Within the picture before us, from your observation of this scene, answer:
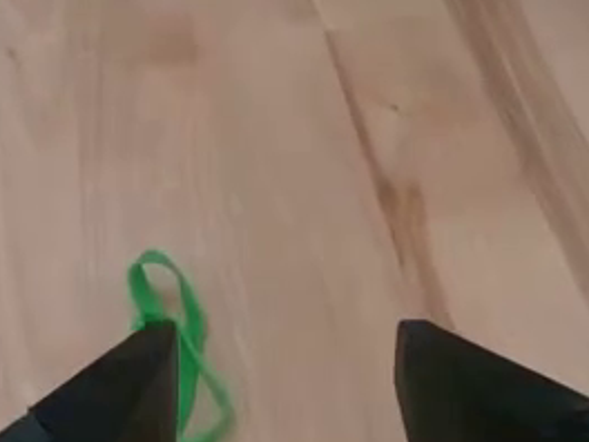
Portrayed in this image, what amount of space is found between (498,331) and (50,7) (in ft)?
0.674

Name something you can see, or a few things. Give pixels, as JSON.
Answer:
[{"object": "band", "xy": [192, 322]}]

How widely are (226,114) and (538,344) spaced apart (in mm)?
123

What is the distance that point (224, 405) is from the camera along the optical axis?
7.62 inches

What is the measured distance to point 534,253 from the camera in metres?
0.221

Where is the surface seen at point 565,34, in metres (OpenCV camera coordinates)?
(0.096, -0.067, 0.271)

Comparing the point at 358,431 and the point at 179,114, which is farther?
the point at 179,114

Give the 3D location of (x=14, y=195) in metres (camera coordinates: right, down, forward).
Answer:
(-0.093, -0.009, 0.231)

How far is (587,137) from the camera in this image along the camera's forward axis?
0.804 feet

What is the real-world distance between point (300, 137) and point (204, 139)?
3.2 centimetres

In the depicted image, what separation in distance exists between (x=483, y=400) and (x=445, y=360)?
1.1cm

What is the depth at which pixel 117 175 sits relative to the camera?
0.235 metres

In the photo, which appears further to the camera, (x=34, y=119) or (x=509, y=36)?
(x=509, y=36)

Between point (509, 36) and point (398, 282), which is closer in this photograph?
point (398, 282)

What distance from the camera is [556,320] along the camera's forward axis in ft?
0.685

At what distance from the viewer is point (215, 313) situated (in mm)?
208

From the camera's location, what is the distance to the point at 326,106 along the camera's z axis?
0.252m

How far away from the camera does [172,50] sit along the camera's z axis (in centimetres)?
26.7
